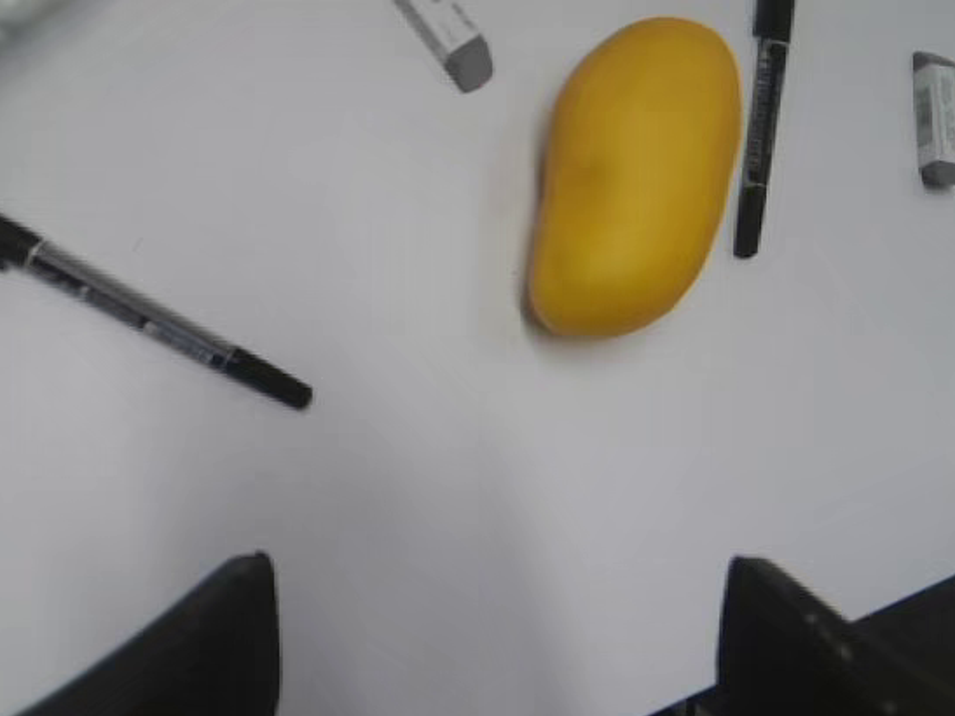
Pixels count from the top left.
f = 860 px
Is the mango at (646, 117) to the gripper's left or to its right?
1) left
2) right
2)
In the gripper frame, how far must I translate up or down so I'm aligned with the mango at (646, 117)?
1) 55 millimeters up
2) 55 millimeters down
1)
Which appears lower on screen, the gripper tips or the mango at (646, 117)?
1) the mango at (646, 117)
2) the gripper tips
2)
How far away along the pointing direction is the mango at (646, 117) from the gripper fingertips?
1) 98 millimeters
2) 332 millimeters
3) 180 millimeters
3)
